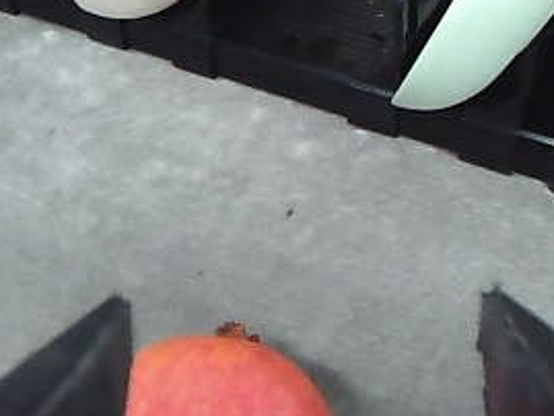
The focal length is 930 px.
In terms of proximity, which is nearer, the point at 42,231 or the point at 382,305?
the point at 382,305

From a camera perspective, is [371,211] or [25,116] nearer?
[371,211]

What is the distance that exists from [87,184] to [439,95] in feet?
0.544

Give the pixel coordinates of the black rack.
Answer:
(305,13)

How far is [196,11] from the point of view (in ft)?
1.352

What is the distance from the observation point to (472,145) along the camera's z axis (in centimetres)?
37.1

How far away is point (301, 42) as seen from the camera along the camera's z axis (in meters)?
0.424

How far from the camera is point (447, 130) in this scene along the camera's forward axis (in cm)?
37.3

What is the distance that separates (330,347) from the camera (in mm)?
342

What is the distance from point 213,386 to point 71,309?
0.119 m

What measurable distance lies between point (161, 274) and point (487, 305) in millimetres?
250

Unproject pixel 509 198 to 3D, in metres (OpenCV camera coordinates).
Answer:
(0.092, -0.004, 0.366)

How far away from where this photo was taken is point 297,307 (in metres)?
0.353

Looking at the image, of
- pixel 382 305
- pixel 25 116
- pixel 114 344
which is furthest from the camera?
pixel 25 116

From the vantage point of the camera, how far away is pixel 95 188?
1.311ft

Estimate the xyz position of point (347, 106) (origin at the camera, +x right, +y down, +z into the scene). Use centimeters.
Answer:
(3.0, -4.3, 39.4)

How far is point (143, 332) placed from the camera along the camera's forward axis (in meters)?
0.357

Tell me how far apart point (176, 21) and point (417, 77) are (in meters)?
0.157
